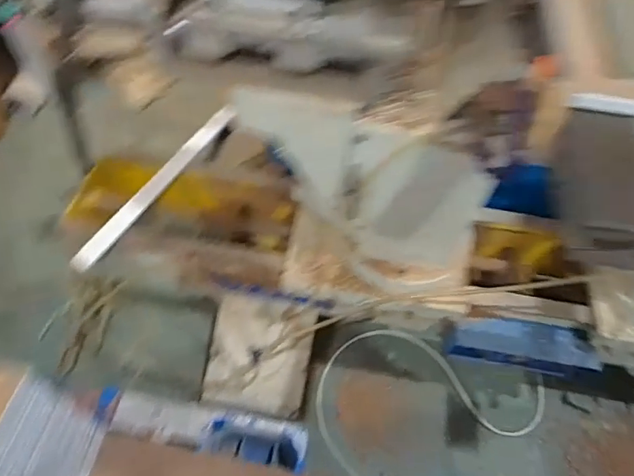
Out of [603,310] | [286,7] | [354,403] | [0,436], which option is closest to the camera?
[286,7]

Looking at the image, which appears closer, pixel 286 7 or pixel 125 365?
pixel 286 7

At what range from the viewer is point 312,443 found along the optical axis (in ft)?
3.570

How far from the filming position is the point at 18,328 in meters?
1.221

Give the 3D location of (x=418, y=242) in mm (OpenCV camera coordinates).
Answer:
(185, 8, 874)

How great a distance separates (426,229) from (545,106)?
446mm

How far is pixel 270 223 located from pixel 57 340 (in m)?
0.627

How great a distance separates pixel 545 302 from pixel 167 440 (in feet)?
2.584

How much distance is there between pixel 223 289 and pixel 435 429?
597 mm

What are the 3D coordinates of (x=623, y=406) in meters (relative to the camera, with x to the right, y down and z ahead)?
(0.753, 0.414, 1.183)

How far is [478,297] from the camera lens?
90.9cm

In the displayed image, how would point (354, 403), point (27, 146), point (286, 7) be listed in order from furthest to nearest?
point (27, 146) > point (354, 403) > point (286, 7)

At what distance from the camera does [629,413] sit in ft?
3.854

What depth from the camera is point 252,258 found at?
3.285ft

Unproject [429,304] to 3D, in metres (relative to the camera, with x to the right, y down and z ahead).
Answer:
(0.214, 0.127, 0.918)

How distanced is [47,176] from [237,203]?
843mm

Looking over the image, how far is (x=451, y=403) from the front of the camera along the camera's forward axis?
1164 mm

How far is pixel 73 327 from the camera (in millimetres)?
1219

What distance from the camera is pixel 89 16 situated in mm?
646

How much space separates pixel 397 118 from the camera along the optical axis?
663mm

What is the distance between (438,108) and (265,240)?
2.010 feet

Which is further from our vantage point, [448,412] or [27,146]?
[27,146]

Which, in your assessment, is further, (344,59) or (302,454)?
(302,454)
